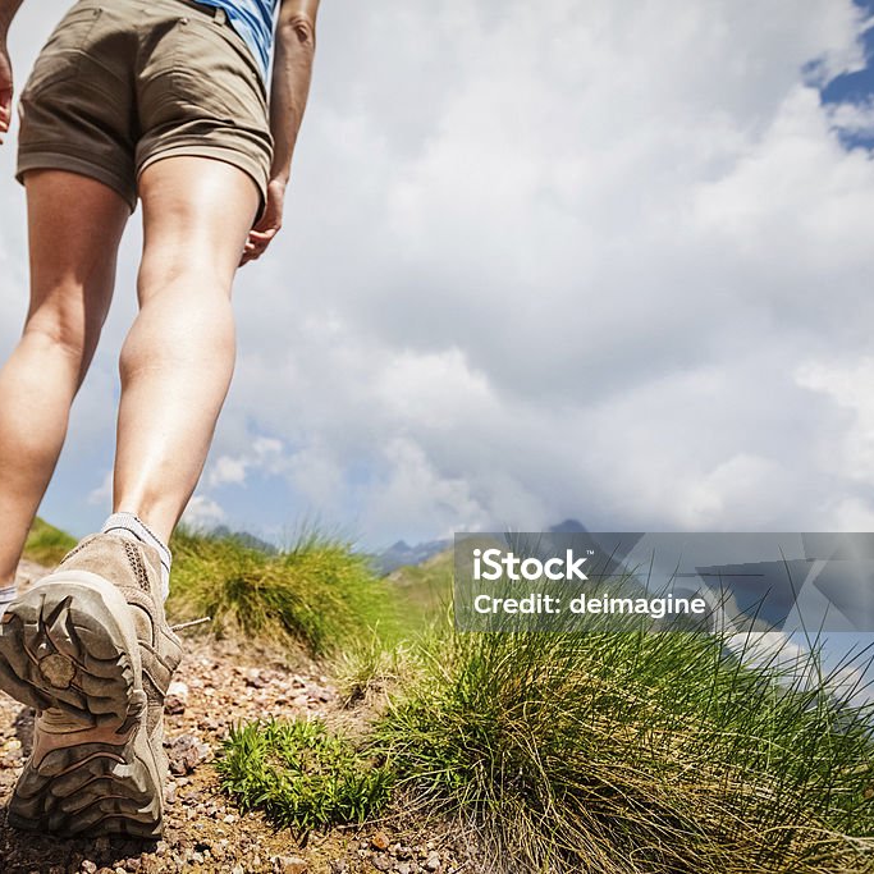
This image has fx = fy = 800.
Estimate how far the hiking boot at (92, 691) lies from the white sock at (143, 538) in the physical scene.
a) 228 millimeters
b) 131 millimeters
b

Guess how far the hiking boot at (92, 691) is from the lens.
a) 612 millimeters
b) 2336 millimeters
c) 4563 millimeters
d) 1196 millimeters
a

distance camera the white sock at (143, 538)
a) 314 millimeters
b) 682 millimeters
b

